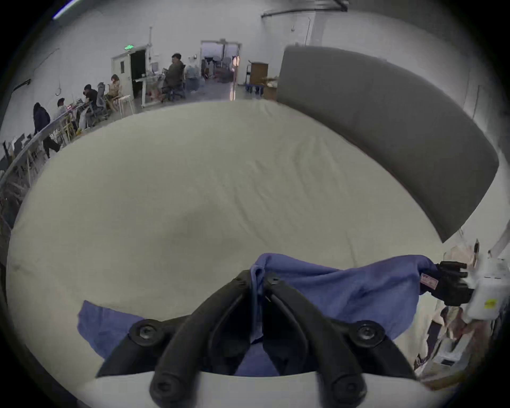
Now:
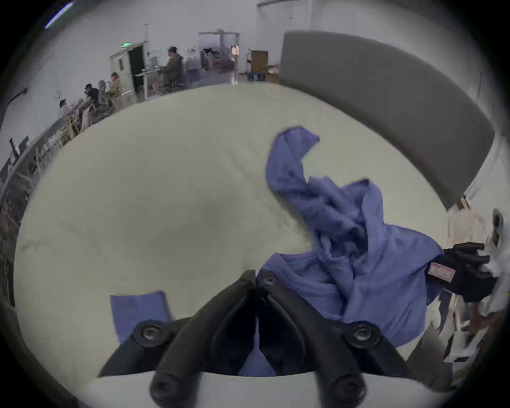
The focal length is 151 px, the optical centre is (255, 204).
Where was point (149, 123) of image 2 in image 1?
[136, 149]
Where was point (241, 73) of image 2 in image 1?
[240, 85]
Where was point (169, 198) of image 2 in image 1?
[149, 259]
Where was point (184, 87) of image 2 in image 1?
[183, 96]
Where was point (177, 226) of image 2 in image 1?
[158, 292]
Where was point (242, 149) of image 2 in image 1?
[225, 199]
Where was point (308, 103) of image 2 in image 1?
[304, 127]
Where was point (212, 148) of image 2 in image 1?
[194, 196]
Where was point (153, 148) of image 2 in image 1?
[135, 188]
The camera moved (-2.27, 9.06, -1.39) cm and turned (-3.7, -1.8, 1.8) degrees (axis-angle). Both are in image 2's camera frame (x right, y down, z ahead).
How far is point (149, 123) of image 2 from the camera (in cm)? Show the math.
Match in image 1: (136, 149)
Lens distortion: too large to triangulate
Depth by eye: about 41.1 cm
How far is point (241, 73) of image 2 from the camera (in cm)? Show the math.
Match in image 1: (240, 85)
Lens distortion: too large to triangulate
Depth by eye: about 499.3 cm
